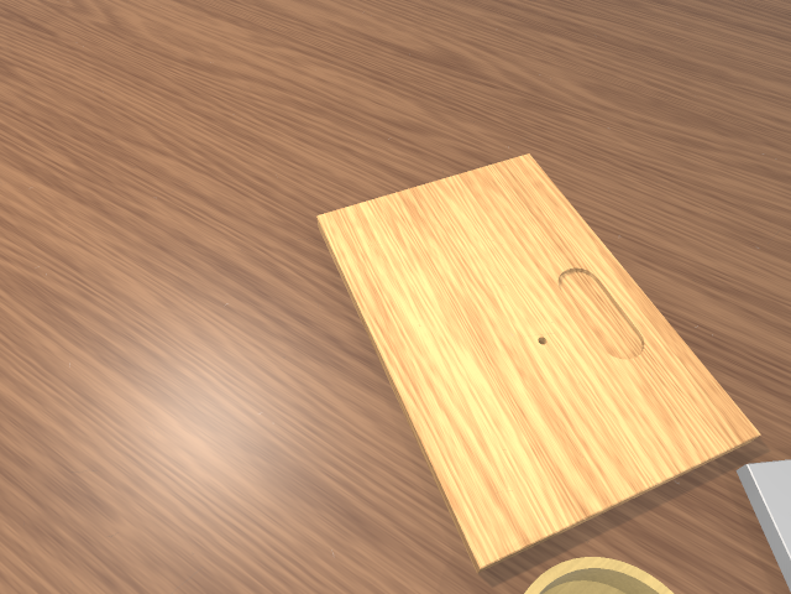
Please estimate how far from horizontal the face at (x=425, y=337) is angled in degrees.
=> 0 deg
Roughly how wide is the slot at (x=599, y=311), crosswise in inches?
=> 1 inch
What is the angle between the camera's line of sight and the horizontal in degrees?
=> 55 deg
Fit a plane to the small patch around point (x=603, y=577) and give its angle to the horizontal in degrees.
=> 83 deg
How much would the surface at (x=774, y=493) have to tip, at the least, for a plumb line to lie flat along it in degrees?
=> 90 deg
